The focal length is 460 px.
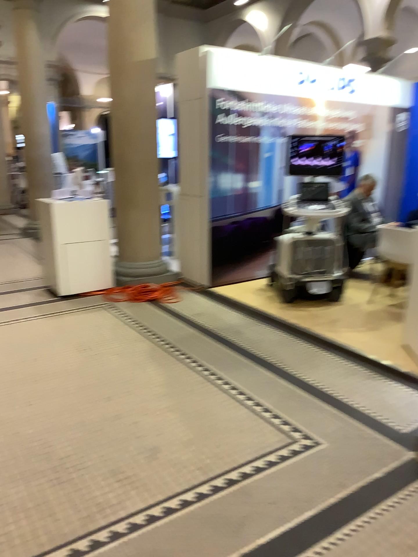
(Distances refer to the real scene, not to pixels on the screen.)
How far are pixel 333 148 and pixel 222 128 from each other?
1162 mm

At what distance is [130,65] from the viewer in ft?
16.1

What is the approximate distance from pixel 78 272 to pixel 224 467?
3228mm

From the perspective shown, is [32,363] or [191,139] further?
[191,139]

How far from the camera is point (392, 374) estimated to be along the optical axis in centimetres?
313

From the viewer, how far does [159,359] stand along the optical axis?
11.1 feet

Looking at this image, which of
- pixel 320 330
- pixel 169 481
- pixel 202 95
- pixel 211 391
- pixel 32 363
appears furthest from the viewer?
pixel 202 95

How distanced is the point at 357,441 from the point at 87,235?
3481 mm

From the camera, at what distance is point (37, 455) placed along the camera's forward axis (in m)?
2.29

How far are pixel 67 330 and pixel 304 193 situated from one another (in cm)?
253

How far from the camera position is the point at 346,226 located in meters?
4.42

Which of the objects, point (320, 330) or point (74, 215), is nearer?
point (320, 330)

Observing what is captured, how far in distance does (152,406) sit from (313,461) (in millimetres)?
980

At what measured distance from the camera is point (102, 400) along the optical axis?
2795mm

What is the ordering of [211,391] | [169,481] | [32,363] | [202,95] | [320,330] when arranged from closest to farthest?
[169,481]
[211,391]
[32,363]
[320,330]
[202,95]

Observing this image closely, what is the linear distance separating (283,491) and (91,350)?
77.5 inches

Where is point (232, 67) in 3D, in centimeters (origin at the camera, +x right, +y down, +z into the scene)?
(26, -212, 477)

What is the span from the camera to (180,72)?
4730mm

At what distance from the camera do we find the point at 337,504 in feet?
6.42

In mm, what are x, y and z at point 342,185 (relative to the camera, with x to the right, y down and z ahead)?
(1276, -835, 4414)

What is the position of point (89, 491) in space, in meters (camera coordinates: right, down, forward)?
(-0.52, 0.96, 2.03)

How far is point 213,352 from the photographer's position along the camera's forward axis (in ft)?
11.4
